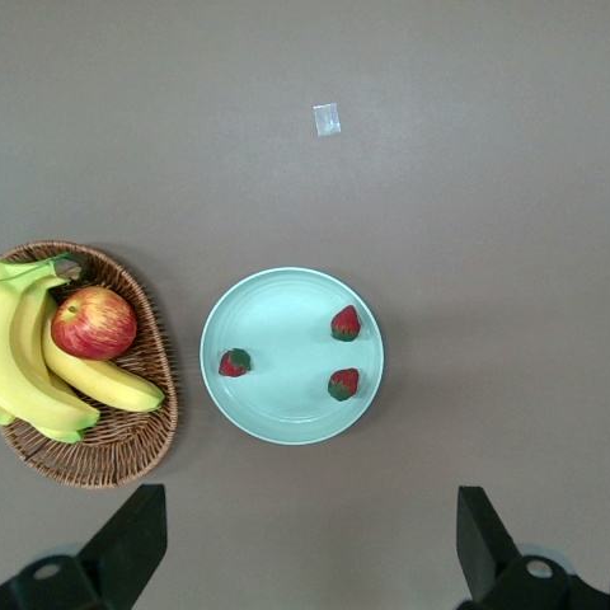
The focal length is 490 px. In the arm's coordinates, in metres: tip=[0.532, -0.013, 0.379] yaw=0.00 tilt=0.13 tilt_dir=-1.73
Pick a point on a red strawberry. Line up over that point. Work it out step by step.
Red strawberry: at (345, 324)
Going straight down, the gripper lands at: (341, 295)
Offset right in the image ~ 0.003 m
Offset up in the image ~ -0.028 m
Image right, in the arm's axes = (cos(yaw), sin(yaw)) = (cos(0.00), sin(0.00)) = (1.000, 0.000)
Image up, in the arm's axes = (-sin(yaw), cos(yaw)) = (0.000, 1.000)
Move = offset right * image right + offset up * image up = 0.003 * (1.000, 0.000) + (-0.028) * (0.000, 1.000) = (0.003, -0.028) m
New position = tip + move = (0.532, -0.013) + (0.003, -0.028) = (0.535, -0.041) m
Length of the move = sqrt(0.003**2 + (-0.028)**2) = 0.028 m
Already lined up (within 0.02 m)? 0.028 >= 0.02, so no
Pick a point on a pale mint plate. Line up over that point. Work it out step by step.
Pale mint plate: at (277, 314)
Going straight down, the gripper lands at: (341, 295)
Offset right in the image ~ -0.072 m
Offset up in the image ~ -0.022 m
Image right, in the arm's axes = (cos(yaw), sin(yaw)) = (cos(0.00), sin(0.00)) = (1.000, 0.000)
Image up, in the arm's axes = (-sin(yaw), cos(yaw)) = (0.000, 1.000)
Move = offset right * image right + offset up * image up = -0.072 * (1.000, 0.000) + (-0.022) * (0.000, 1.000) = (-0.072, -0.022) m
New position = tip + move = (0.532, -0.013) + (-0.072, -0.022) = (0.460, -0.035) m
Length of the move = sqrt((-0.072)**2 + (-0.022)**2) = 0.075 m
Already lined up (within 0.02 m)? 0.075 >= 0.02, so no
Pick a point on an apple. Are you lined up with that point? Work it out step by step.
Apple: at (93, 327)
Going straight down, the gripper lands at: (341, 295)
Offset right in the image ~ -0.239 m
Offset up in the image ~ -0.015 m
Image right, in the arm's axes = (cos(yaw), sin(yaw)) = (cos(0.00), sin(0.00)) = (1.000, 0.000)
Image up, in the arm's axes = (-sin(yaw), cos(yaw)) = (0.000, 1.000)
Move = offset right * image right + offset up * image up = -0.239 * (1.000, 0.000) + (-0.015) * (0.000, 1.000) = (-0.239, -0.015) m
New position = tip + move = (0.532, -0.013) + (-0.239, -0.015) = (0.293, -0.028) m
Length of the move = sqrt((-0.239)**2 + (-0.015)**2) = 0.239 m
Lined up (within 0.02 m)? 0.239 >= 0.02, so no
